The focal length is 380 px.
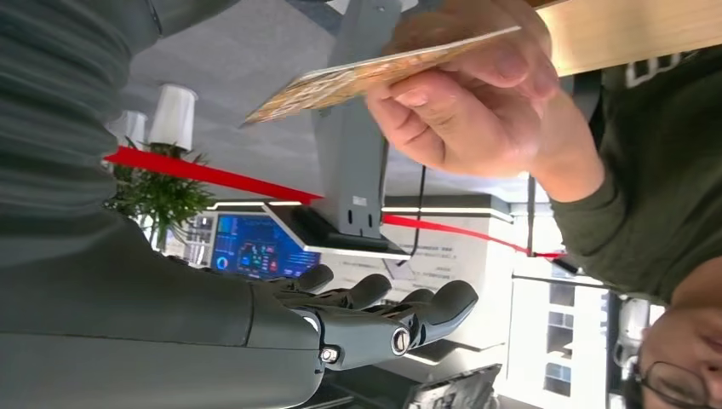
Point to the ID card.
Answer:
(374, 74)

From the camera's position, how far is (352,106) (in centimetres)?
164.8

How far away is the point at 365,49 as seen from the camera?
5.424 ft
